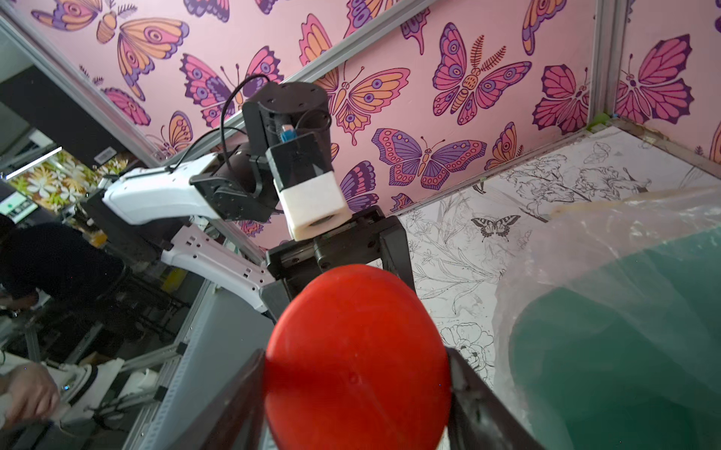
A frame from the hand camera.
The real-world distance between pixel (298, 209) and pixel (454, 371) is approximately 4 inches.
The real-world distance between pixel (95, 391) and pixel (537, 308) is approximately 47 inches.
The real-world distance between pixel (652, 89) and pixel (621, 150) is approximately 4 inches.
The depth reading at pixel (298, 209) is 5 inches.
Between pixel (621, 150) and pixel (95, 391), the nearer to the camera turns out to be pixel (621, 150).
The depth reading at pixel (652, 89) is 19 inches.
